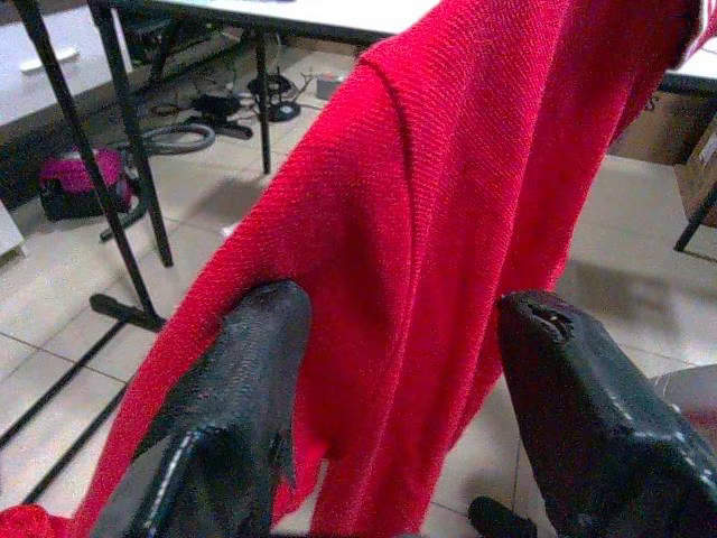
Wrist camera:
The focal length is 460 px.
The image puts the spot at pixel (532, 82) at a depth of 10 centimeters.
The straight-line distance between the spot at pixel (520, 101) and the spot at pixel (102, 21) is 96 centimeters.
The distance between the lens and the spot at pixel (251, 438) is 6 centimeters.
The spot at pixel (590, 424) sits 6 centimeters from the camera.
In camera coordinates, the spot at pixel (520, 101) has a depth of 10 centimeters.
